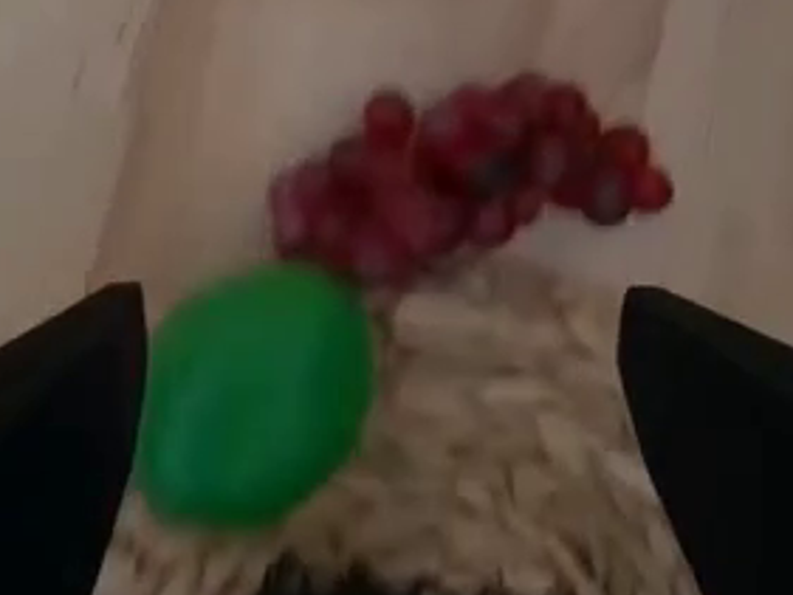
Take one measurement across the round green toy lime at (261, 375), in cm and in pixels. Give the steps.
Real span ~ 7.4 cm
Endpoints: (241, 524), (276, 267)
Apparent span = sqrt((276 - 241)**2 + (524 - 267)**2) = 259 px
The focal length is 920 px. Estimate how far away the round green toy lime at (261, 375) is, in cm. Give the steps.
Distance = focal length * real span / apparent span = 920 * 7.4 / 259 = 26.3 cm
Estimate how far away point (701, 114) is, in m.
0.355
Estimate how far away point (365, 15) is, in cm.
33.0
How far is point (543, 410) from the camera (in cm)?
33.4
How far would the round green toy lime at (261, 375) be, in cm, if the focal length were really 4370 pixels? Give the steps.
Distance = focal length * real span / apparent span = 4370 * 7.4 / 259 = 124.9 cm
